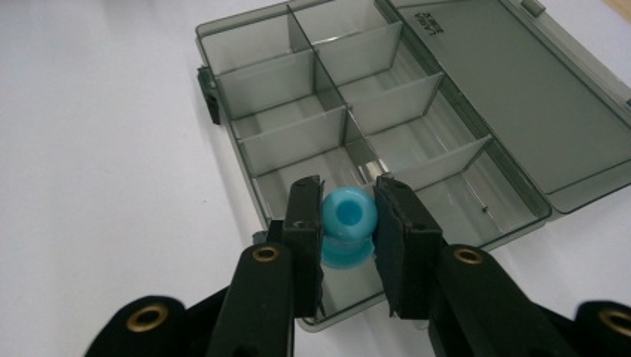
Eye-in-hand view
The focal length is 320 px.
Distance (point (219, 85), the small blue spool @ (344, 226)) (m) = 0.141
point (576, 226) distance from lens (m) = 0.195
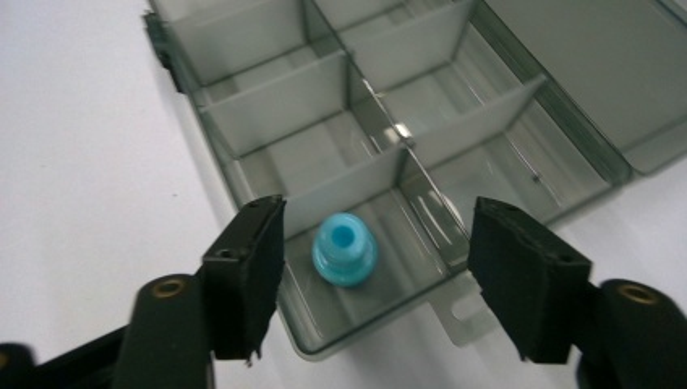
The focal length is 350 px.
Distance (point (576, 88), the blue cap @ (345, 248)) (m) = 0.153
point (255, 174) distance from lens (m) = 0.171
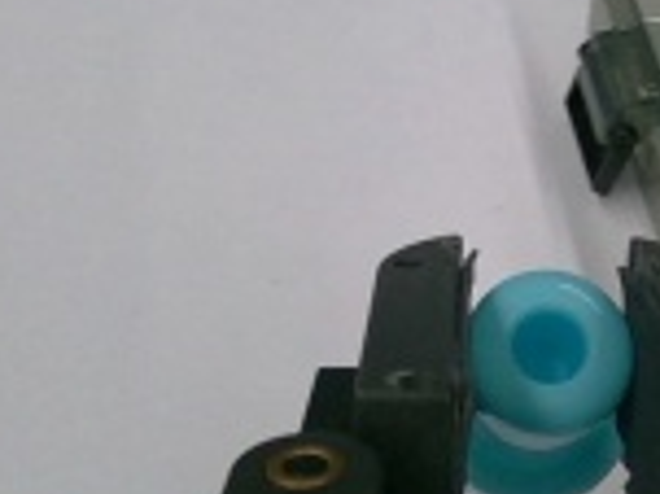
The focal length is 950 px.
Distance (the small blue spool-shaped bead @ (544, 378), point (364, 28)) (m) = 0.180
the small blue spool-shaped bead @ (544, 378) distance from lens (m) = 0.087
